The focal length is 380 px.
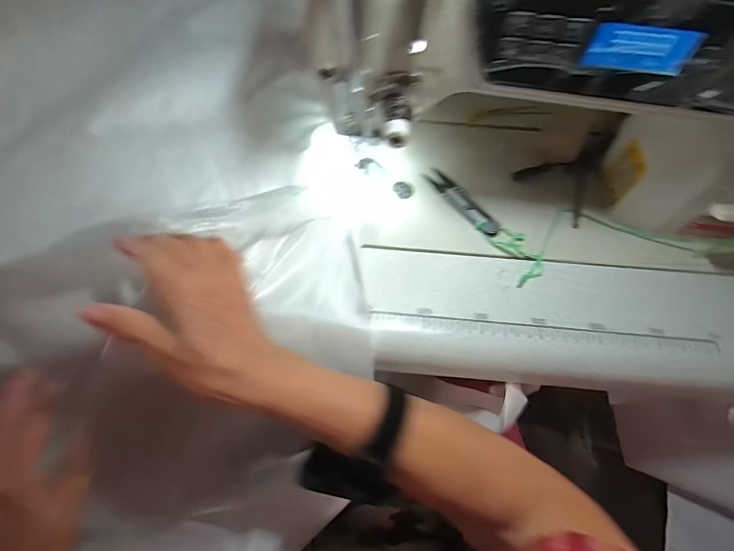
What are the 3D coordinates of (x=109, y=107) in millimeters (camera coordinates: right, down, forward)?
(-218, -142, 320)

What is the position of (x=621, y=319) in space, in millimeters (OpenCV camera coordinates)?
(220, 38, 328)

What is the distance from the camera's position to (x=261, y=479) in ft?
1.305

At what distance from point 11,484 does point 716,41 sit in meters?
0.531

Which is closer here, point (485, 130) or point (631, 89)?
point (631, 89)

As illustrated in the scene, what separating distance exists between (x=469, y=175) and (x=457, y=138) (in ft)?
0.174

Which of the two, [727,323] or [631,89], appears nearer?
[631,89]

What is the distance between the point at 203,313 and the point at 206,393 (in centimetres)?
5.0

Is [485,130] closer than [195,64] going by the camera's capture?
No

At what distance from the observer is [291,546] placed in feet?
1.169

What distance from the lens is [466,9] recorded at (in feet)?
0.709

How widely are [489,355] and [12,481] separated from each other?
367mm

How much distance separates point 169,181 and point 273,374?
0.183 meters

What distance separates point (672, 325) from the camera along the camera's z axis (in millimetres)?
321

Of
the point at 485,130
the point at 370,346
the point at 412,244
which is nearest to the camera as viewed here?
the point at 370,346

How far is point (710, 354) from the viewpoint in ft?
1.035

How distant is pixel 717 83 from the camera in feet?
0.752

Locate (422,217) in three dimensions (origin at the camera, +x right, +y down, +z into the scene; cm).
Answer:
(5.6, -5.8, 37.8)

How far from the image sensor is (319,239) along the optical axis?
13.80 inches

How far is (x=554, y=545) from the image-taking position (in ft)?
0.684

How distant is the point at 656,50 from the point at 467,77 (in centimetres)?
10.6

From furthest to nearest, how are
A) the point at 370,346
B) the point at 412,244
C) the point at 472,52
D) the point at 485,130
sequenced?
the point at 485,130, the point at 412,244, the point at 370,346, the point at 472,52

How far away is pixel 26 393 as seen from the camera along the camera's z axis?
1.017 feet
